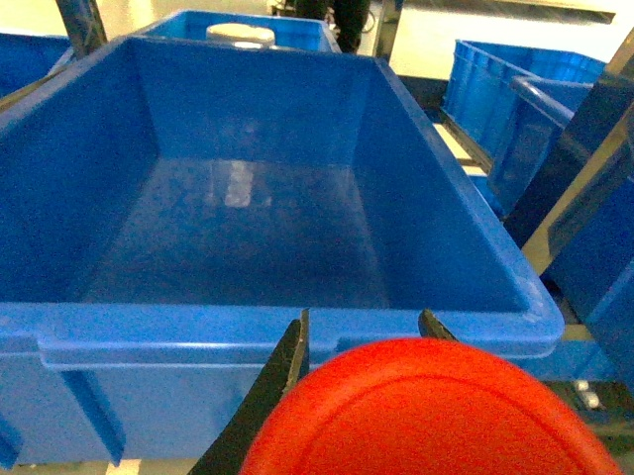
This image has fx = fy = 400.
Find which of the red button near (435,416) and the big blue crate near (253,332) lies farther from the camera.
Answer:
The big blue crate.
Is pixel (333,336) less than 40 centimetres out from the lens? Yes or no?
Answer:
Yes.
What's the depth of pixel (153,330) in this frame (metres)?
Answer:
0.162 metres.
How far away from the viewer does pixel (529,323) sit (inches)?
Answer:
7.4 inches.
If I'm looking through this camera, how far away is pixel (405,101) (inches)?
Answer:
16.7 inches.
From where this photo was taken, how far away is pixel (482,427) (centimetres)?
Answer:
6.6 centimetres.
